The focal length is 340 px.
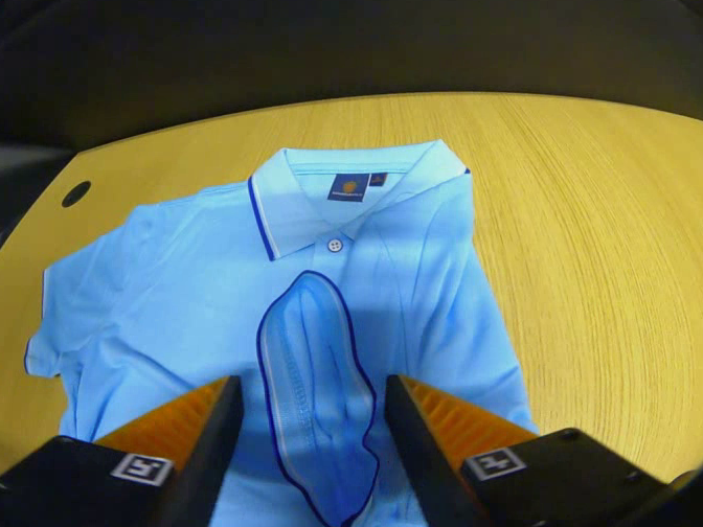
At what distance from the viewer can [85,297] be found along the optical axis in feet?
0.70

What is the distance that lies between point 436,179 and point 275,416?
0.692 feet

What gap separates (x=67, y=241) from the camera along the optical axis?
10.51 inches

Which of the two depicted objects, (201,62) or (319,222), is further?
(201,62)

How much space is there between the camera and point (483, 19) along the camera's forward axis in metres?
0.22

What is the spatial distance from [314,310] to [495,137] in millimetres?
235

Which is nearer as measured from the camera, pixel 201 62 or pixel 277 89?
pixel 201 62

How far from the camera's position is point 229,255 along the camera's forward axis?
0.749 ft

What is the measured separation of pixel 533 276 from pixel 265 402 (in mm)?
172

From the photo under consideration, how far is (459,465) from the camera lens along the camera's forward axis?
79 mm

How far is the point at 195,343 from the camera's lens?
188 mm

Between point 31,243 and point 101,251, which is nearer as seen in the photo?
point 101,251

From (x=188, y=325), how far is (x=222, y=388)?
77mm

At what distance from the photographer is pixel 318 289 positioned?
19.8cm

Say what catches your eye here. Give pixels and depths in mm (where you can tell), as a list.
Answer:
- light blue polo shirt [180, 311]: 203 mm
- wooden table [631, 268]

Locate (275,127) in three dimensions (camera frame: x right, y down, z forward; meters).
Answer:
(-0.079, -0.167, 0.328)

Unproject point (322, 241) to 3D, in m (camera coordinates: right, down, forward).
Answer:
(-0.019, -0.017, 0.226)

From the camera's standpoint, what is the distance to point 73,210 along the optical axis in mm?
302
